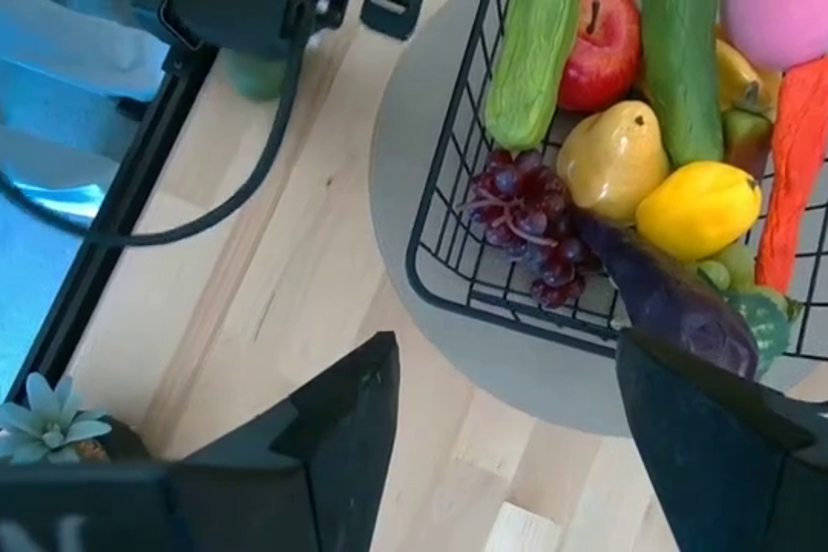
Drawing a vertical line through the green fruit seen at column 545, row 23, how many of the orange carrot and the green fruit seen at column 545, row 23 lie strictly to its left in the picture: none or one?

none

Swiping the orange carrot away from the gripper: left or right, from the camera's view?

right

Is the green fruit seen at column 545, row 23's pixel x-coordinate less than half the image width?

no

